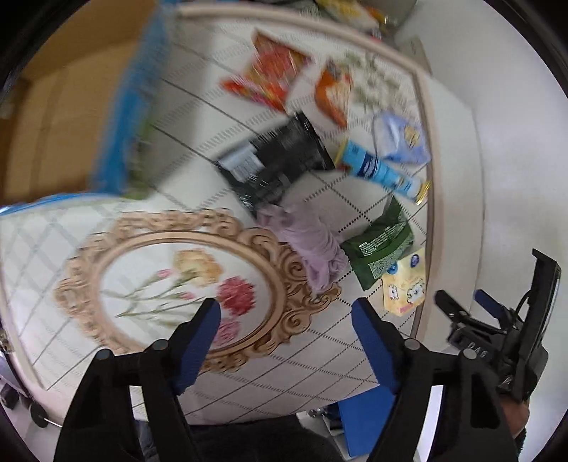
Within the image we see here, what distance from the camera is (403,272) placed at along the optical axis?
0.25 meters

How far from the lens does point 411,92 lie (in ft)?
0.88

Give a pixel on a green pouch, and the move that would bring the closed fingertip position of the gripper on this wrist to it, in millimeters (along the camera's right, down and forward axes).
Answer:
[380,245], offset (116, -30, 117)

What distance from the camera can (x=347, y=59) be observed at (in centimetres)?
22.7

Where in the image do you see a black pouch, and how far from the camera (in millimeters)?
[277,164], 210 millimeters

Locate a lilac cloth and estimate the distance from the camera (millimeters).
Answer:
(312,242), 243 millimeters

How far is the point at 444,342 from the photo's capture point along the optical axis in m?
0.41

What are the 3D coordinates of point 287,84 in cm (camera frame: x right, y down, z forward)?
(0.3, -18.8, 21.1)

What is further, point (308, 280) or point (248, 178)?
point (308, 280)

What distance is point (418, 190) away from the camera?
0.953 feet

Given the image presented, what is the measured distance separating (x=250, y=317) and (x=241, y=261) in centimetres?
6.7

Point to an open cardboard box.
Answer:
[60,107]

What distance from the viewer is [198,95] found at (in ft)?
0.61

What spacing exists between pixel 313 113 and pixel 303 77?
0.179ft

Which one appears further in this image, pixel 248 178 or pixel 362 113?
pixel 362 113

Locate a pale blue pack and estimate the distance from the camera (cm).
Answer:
[401, 137], 26.6 cm

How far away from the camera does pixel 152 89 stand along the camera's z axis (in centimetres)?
15.5

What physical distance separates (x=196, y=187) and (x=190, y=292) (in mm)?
110

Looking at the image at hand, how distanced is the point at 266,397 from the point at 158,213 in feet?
0.94

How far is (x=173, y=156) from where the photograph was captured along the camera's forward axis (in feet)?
0.62

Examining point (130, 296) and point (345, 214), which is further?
point (345, 214)

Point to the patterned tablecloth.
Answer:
(89, 242)

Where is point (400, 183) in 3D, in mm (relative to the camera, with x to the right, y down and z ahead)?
(165, -83, 273)
